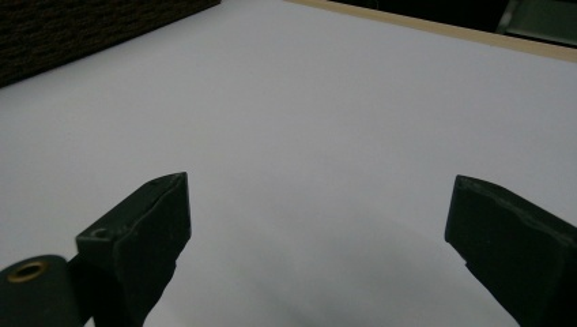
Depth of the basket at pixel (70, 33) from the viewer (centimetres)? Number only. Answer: 34.1
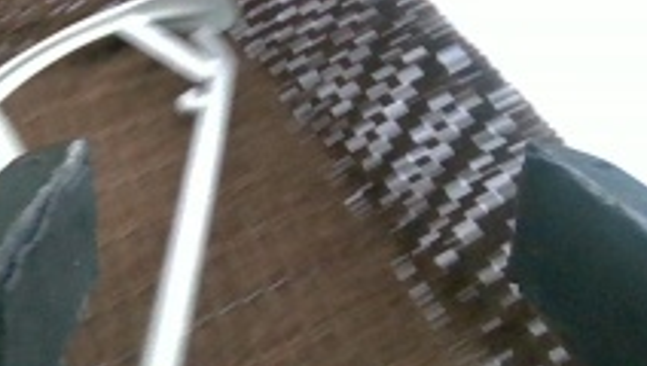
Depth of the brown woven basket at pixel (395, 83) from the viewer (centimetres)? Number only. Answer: 26.7
